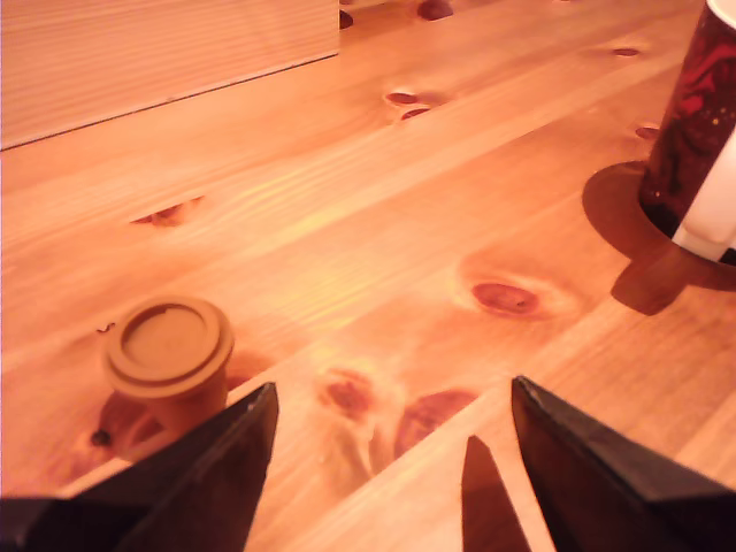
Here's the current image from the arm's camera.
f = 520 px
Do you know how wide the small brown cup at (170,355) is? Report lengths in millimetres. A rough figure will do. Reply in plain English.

Edge to edge, the small brown cup at (170,355) spans 32 millimeters.

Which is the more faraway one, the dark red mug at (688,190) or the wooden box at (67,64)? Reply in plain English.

Given the dark red mug at (688,190) and the wooden box at (67,64), the farther one from the lens is the wooden box.

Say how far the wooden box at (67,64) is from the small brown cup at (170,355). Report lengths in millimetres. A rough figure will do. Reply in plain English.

The distance of the wooden box at (67,64) from the small brown cup at (170,355) is about 171 millimeters.

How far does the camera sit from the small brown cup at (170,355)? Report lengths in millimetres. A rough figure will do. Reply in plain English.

The z-distance from the camera to the small brown cup at (170,355) is 124 millimeters.

